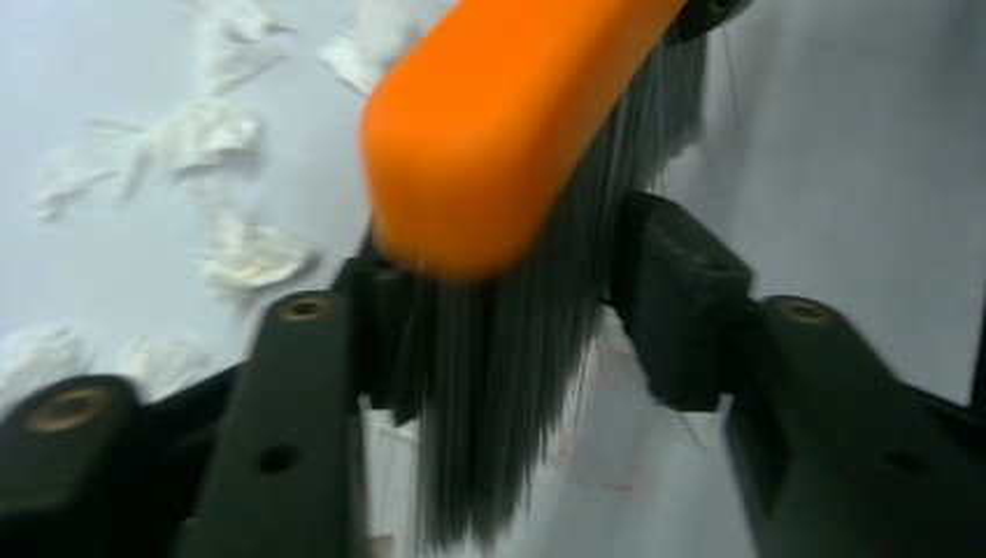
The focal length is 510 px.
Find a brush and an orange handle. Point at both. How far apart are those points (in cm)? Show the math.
Brush: pixel (531, 115), depth: about 6.8 cm
Orange handle: pixel (491, 105), depth: about 6.7 cm
Gap in the image plane: about 0.5 cm
Depth gap = 6.8 - 6.7 = 0.1 cm
Distance = sqrt(gap in the image plane^2 + depth gap^2) = sqrt(0.5^2 + 0.1^2) = 0.5 cm
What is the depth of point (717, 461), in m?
0.158
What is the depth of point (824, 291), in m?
0.169
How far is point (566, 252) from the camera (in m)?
0.093
